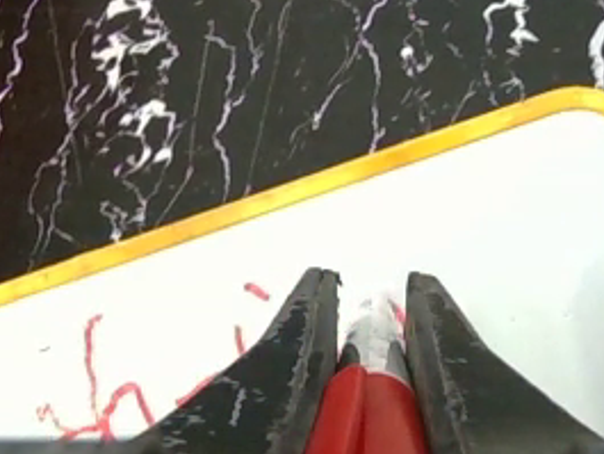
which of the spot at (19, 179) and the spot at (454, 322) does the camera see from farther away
the spot at (19, 179)

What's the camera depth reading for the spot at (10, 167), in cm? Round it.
48 centimeters

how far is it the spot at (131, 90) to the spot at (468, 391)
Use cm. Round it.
41 centimeters

